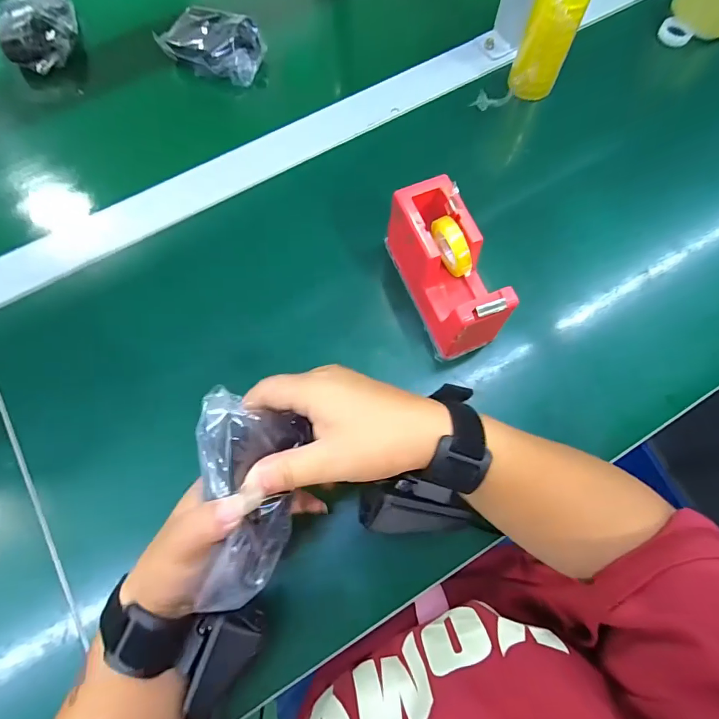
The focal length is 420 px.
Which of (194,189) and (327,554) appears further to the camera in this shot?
(194,189)

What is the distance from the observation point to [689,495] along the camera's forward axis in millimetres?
654

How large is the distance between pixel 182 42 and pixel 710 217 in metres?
1.258

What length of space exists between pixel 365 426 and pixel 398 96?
0.403 meters

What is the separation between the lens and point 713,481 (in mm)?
597

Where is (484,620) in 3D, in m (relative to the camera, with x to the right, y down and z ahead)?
(0.081, 0.170, 0.271)

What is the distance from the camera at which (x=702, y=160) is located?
1117 mm

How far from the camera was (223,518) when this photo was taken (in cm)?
20.8

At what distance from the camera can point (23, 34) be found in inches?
18.44

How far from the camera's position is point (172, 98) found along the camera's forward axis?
683 millimetres

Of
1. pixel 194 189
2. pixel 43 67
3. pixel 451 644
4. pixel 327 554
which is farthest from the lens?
pixel 43 67

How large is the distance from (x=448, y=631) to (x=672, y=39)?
66.7cm

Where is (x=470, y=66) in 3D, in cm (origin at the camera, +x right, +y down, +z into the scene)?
(12.5, -33.0, 47.9)

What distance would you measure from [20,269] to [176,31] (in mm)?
308

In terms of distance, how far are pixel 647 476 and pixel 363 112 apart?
72.7cm

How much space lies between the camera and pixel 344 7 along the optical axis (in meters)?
0.786

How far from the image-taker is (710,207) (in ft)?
3.635

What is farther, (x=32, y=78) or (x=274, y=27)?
(x=274, y=27)

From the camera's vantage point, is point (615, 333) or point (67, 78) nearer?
point (67, 78)

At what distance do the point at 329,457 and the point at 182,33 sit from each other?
1.669ft

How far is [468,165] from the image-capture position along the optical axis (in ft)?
1.754

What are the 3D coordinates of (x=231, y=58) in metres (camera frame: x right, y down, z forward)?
(-0.142, -0.335, 0.476)

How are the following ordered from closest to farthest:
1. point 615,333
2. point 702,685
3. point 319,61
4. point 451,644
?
point 702,685 → point 451,644 → point 615,333 → point 319,61
